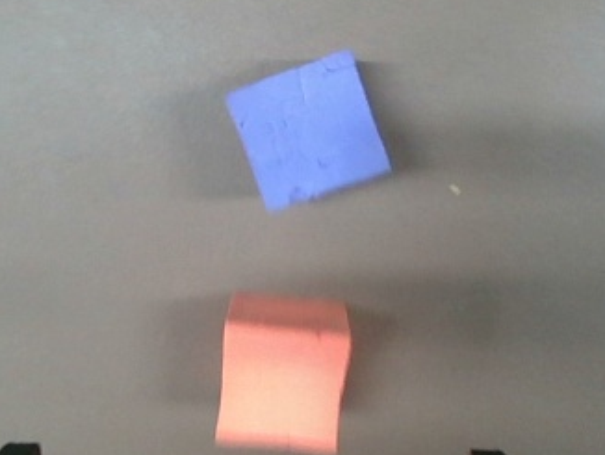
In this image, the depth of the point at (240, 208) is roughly 0.396 m.
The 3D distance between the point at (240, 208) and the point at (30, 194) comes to 0.115 m.
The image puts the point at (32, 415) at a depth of 0.416 m.
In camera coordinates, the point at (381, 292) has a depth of 0.405 m.
